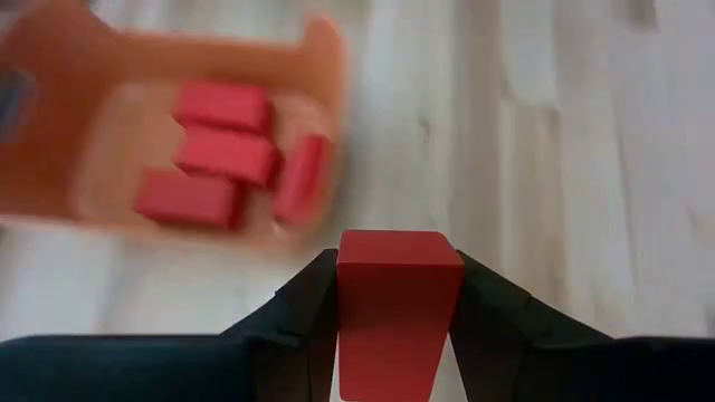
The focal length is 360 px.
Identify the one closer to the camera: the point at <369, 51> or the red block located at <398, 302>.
red block located at <398, 302>

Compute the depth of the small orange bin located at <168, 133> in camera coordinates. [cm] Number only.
26.2

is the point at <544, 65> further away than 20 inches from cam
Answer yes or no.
No.

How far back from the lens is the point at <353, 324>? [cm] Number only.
9.3

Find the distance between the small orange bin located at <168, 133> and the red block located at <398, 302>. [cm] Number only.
24.1

